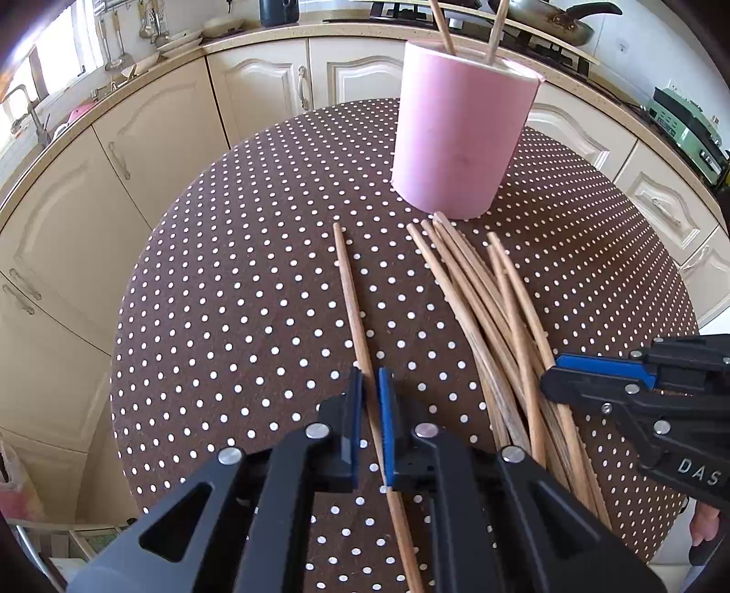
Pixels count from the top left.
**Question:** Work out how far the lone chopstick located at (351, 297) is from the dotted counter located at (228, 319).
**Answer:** 6.9 cm

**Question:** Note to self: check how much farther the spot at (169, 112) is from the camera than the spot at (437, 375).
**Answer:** 40.9 cm

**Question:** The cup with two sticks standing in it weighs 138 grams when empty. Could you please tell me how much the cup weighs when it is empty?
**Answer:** 138 grams

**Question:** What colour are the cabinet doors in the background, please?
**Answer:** Cream or off-white

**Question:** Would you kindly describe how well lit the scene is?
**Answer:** The scene is well lit, with bright light coming from the window at the upper left.

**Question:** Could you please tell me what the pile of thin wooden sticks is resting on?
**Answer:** The pile of sticks is resting on the round table with the polka-dot surface.

